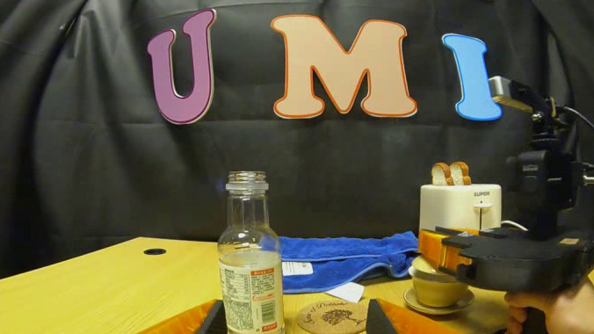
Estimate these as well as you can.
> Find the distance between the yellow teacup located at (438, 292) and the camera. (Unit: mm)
262 mm.
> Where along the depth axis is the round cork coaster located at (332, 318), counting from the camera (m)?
0.299 m.
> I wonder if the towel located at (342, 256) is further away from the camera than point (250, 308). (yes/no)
Yes.
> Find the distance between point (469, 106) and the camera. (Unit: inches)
24.9 in.
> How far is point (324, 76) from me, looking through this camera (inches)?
24.8 in.
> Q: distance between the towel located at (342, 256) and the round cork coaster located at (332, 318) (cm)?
17.0 cm.
